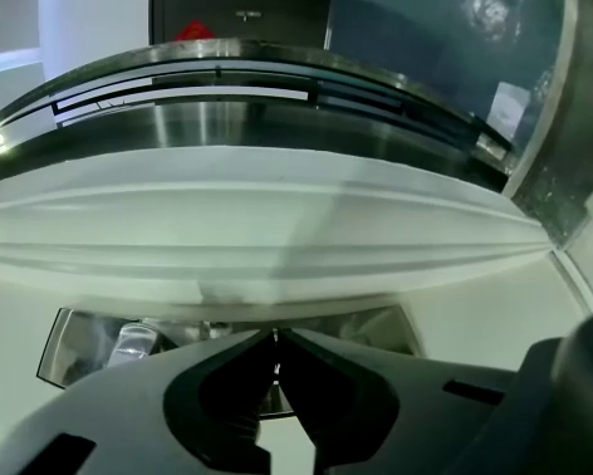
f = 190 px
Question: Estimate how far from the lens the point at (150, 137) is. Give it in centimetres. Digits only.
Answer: 26.8

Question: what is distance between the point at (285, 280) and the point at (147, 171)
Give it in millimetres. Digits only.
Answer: 271

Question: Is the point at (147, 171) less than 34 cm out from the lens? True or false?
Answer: True

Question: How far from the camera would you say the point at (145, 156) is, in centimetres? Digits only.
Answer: 25.8

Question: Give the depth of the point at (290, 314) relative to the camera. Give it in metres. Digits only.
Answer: 0.136

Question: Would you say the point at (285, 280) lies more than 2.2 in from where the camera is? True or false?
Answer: True

